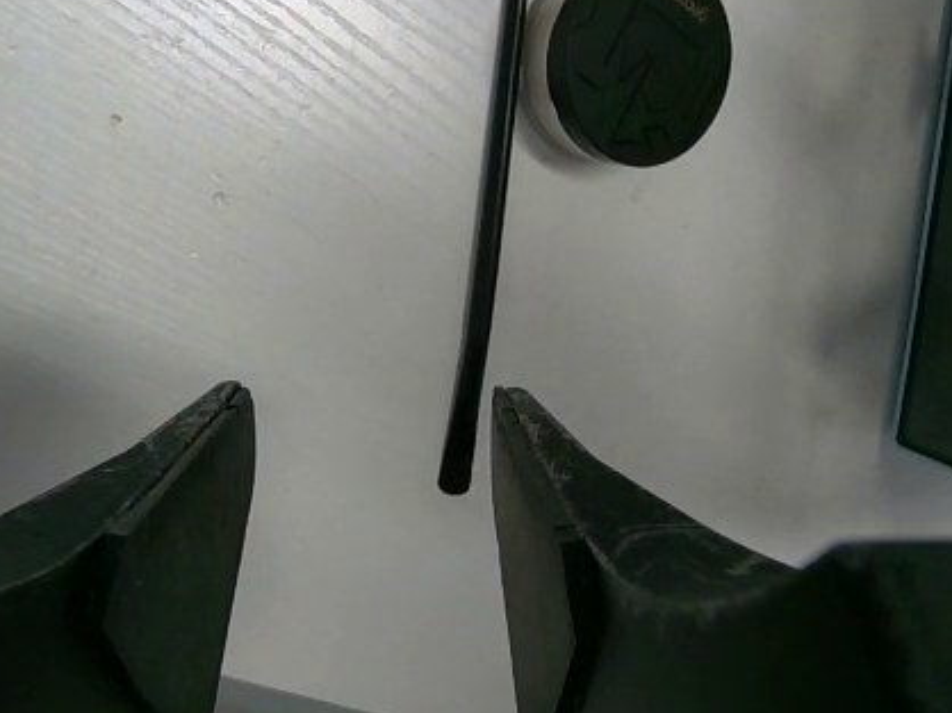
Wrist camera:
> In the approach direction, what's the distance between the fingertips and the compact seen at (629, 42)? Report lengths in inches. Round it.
6 in
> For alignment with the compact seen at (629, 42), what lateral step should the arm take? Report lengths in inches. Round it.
3 in to the right
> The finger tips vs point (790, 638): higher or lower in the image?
higher
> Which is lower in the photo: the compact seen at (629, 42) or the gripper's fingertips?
the gripper's fingertips
